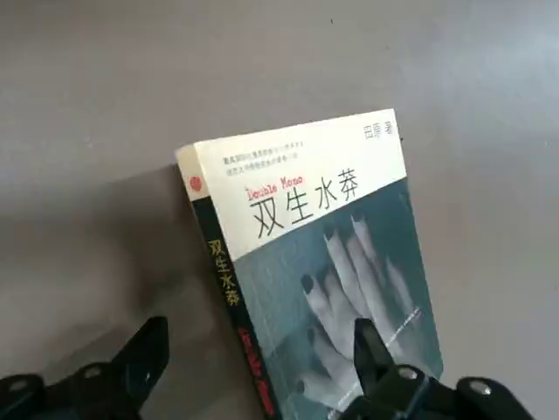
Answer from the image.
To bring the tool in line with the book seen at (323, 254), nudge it right.
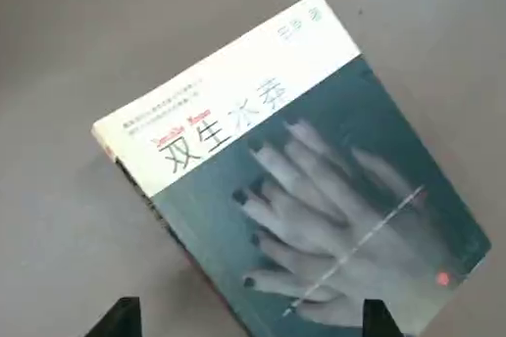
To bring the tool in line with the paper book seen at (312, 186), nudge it right.
